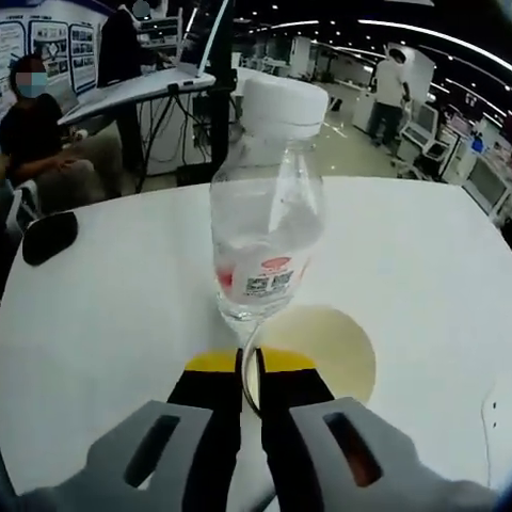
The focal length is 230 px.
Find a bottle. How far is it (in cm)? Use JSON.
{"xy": [267, 194], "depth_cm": 8.6}
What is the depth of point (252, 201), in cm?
8.9
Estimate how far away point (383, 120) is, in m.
2.38
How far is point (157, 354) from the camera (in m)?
0.16
